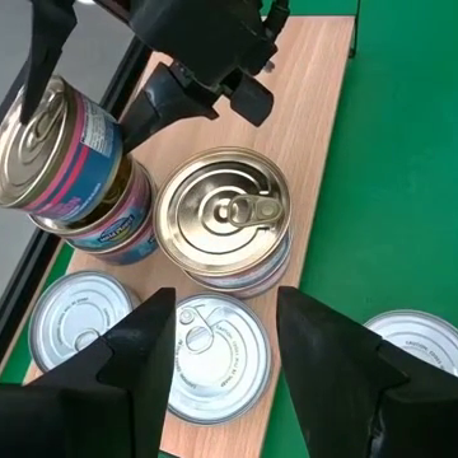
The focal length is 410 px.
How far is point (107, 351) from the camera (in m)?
0.068
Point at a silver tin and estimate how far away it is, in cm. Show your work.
Pixel: (219, 356)
Endpoints: (216, 424), (227, 296)
Apparent span = √((227 − 216)² + (424 − 296)²) = 128 px
True span ≈ 8.1 cm
Distance from the camera = focal length × true span / apparent span = 410 × 8.1 / 128 = 25.9 cm
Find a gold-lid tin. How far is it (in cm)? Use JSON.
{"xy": [225, 218], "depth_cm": 24.8}
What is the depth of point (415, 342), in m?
0.281
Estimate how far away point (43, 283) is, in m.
0.411
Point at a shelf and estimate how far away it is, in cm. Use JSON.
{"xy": [309, 94], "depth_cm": 36.2}
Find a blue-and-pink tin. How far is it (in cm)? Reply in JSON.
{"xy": [56, 145], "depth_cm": 22.4}
